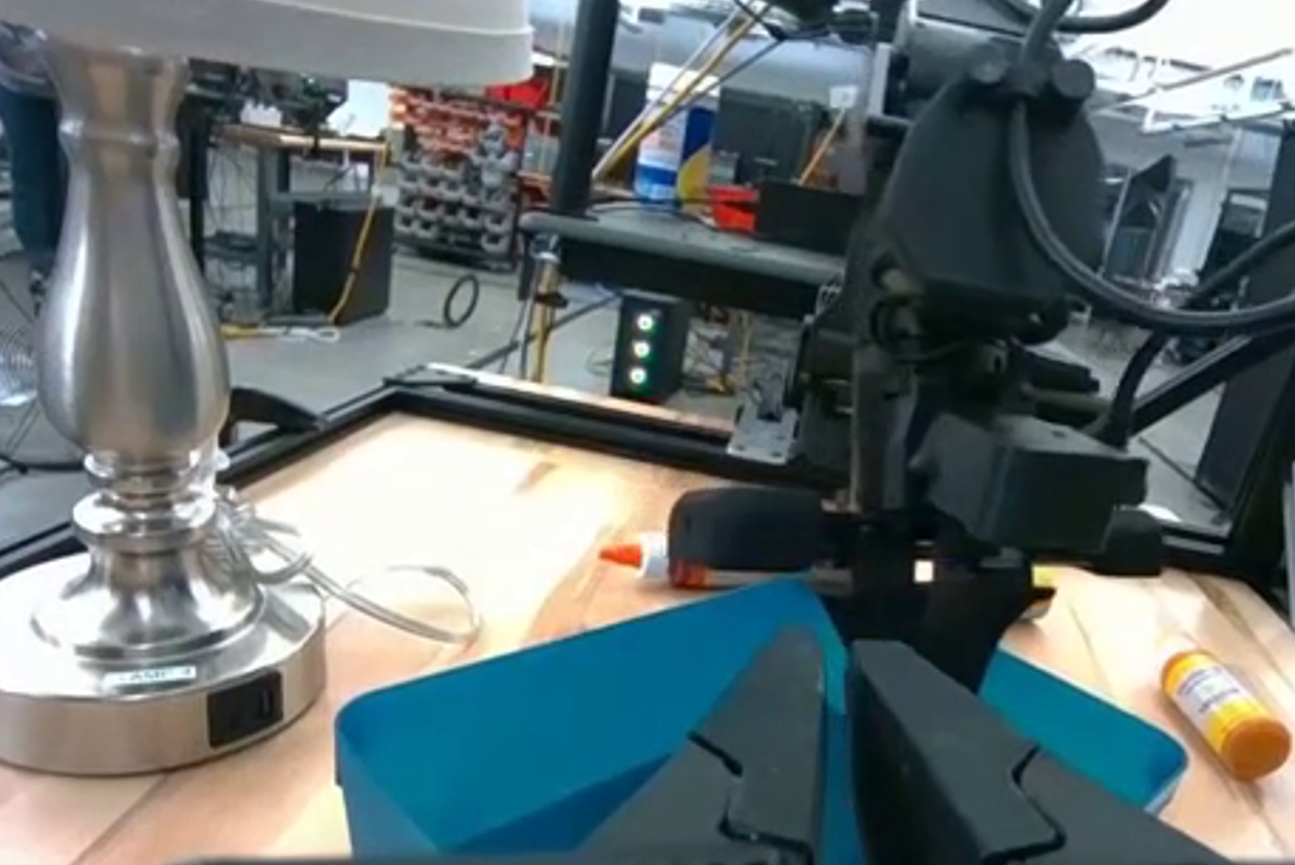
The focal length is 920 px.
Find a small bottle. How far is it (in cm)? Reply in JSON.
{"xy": [1242, 730], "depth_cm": 50.9}
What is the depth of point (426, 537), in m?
0.63
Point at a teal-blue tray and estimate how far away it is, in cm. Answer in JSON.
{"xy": [505, 750], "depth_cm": 33.0}
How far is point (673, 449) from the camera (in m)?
0.87
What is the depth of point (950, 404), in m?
0.31
